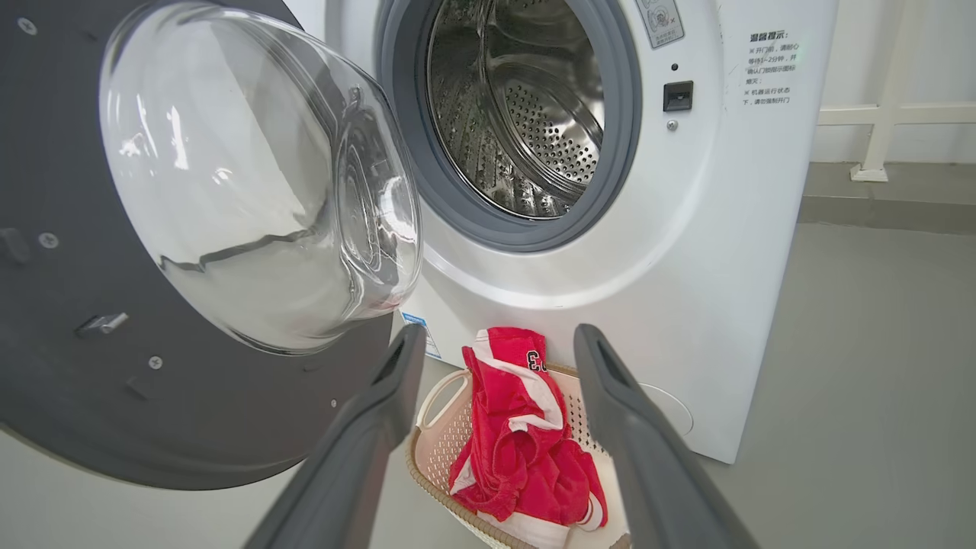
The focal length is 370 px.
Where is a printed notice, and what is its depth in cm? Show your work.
Position in the image: (774, 50)
Edges: (765, 105), (775, 31)
Size in pixels = sqrt((775 - 765)^2 + (105 - 31)^2) = 75 px
Actual size: about 4.8 cm
Depth = focal length * actual size / size in pixels = 370 * 4.8 / 75 = 23.7 cm
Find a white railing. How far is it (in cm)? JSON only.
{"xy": [858, 117], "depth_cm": 90.8}
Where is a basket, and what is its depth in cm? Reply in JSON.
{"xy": [438, 437], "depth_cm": 55.6}
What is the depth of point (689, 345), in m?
0.428
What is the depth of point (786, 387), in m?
0.607
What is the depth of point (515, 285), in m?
0.564
